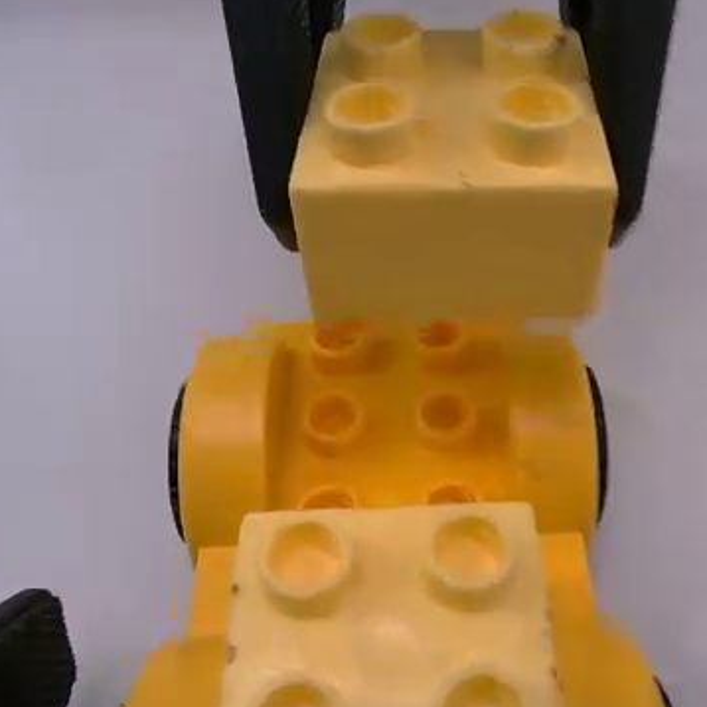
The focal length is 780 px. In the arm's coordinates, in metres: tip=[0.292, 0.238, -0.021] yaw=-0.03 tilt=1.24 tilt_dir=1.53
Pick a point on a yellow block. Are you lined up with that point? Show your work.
Yellow block: at (441, 413)
Where the gripper would land if it went straight down: (438, 628)
Error right in the picture ≈ 0.001 m
Error up in the picture ≈ 0.030 m
Picture right, in the arm's axes = (cos(yaw), sin(yaw)) = (cos(-0.03), sin(-0.03)) = (1.000, -0.030)
Picture up, in the arm's axes = (-sin(yaw), cos(yaw)) = (0.030, 1.000)
Move = error right × picture right + error up × picture up = 0.001 × (1.000, -0.030) + 0.030 × (0.030, 1.000) = (0.002, 0.030) m
Target = tip + move = (0.292, 0.238) + (0.002, 0.030) = (0.294, 0.268) m
Distance to move = √(0.002² + 0.030²) = 0.030 m
Lined up (within 0.02 m)? 0.030 ≥ 0.02, so no
